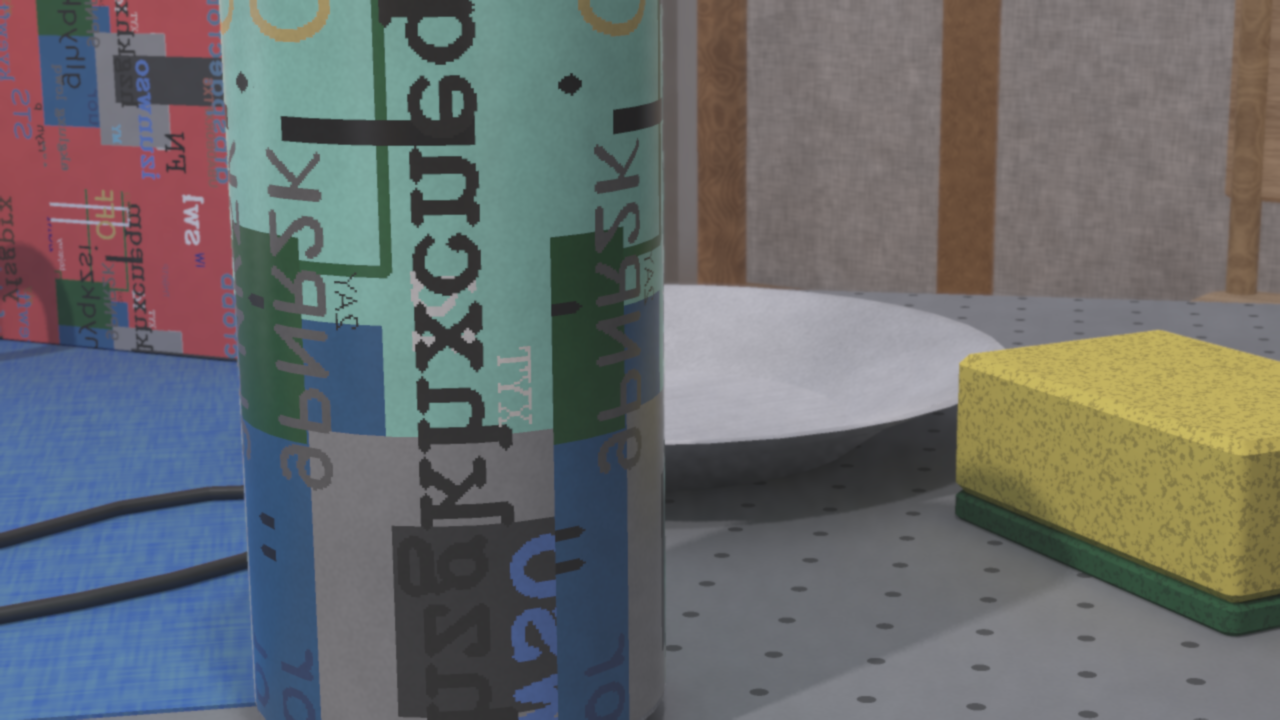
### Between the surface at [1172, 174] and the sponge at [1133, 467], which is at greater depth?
surface at [1172, 174]

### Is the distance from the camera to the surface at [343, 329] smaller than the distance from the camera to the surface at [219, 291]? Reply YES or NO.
YES

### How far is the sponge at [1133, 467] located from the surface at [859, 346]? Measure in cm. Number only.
16.6

